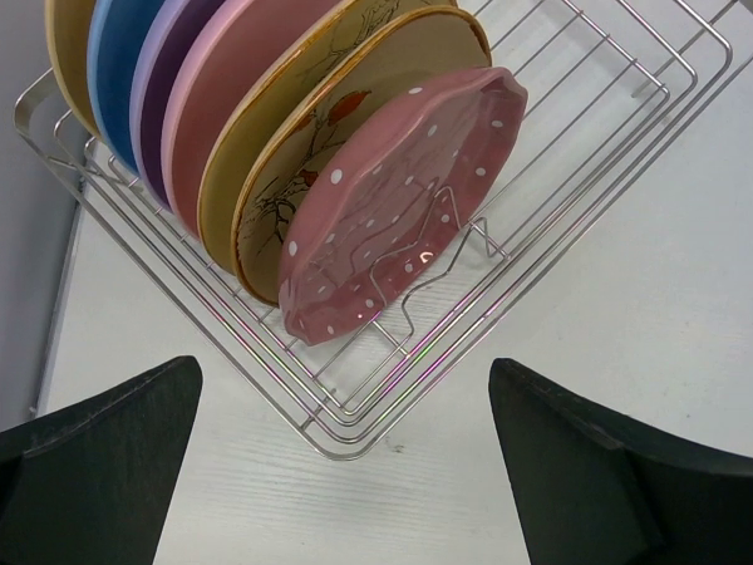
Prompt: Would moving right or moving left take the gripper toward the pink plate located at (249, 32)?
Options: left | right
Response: left

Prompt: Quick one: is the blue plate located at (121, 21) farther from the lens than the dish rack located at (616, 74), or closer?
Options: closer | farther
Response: closer

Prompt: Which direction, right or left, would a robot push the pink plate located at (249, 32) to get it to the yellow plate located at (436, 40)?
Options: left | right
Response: right

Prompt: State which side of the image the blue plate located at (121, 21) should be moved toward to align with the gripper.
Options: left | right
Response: right

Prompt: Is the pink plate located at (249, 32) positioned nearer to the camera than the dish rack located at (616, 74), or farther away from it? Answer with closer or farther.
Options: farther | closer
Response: closer

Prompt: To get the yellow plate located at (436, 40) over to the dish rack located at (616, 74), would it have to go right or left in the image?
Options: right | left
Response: right

